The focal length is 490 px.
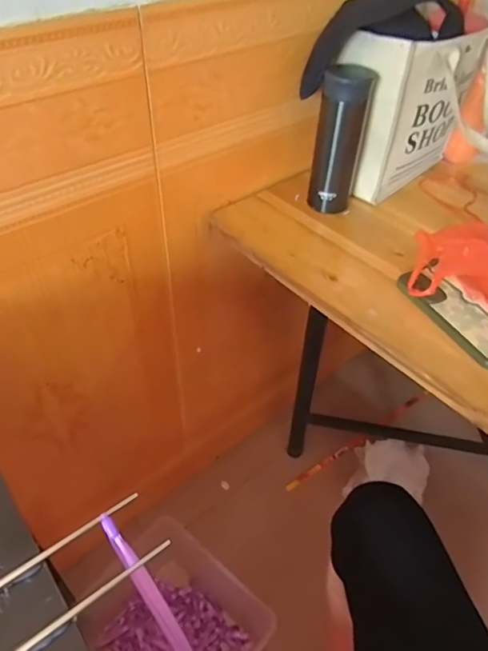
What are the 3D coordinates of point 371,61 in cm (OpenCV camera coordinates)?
(17.0, -35.1, 65.2)

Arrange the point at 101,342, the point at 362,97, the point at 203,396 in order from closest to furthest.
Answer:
the point at 362,97, the point at 101,342, the point at 203,396

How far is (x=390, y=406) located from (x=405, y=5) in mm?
1078

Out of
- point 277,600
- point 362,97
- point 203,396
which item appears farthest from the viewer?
point 277,600

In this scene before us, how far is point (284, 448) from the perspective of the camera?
1.289 m

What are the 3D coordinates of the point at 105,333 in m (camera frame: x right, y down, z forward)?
(-0.211, 0.013, 0.743)

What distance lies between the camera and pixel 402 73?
2.110ft

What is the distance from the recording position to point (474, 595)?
1247mm

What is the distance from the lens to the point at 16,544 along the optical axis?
36.7 cm

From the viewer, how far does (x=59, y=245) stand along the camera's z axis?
60.1 cm

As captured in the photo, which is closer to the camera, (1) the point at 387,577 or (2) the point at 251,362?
(1) the point at 387,577

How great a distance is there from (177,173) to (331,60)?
0.269 m

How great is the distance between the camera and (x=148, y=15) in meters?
0.523

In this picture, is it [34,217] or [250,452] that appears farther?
[250,452]

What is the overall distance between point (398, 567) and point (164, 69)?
65.9cm

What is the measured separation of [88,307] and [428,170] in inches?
24.13

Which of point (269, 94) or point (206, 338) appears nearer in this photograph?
point (269, 94)

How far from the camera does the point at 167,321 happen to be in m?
0.833

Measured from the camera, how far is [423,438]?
116.2 cm

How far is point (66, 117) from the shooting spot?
0.524 m

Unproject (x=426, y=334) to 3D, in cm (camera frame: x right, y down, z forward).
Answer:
(21.2, 1.1, 56.7)

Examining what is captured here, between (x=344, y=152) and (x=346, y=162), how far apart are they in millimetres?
16

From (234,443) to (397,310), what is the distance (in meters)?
0.774
